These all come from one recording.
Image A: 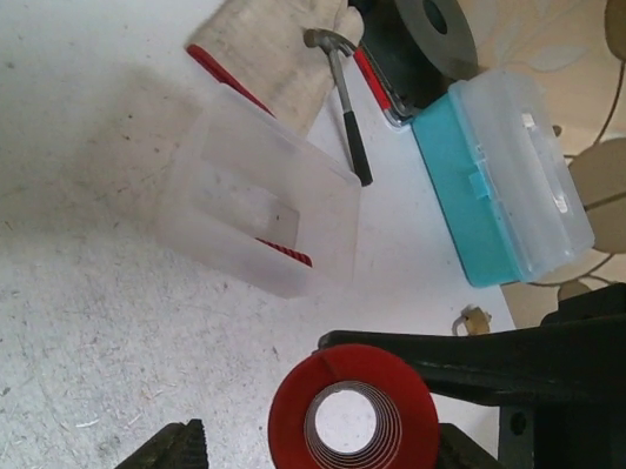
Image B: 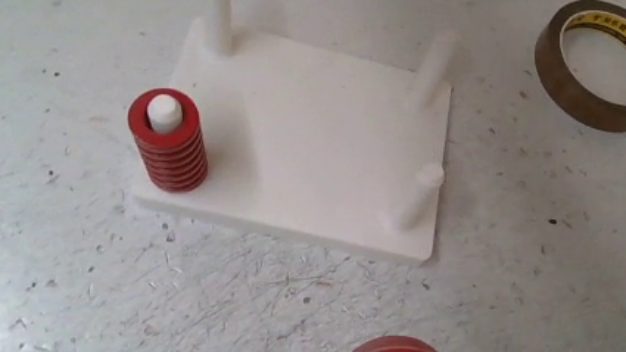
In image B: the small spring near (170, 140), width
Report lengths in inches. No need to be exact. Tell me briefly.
Approximately 1 inch.
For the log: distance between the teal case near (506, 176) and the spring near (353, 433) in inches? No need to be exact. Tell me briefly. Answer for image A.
Roughly 14 inches.
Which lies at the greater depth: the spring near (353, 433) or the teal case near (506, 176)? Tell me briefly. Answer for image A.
The teal case, I'd say.
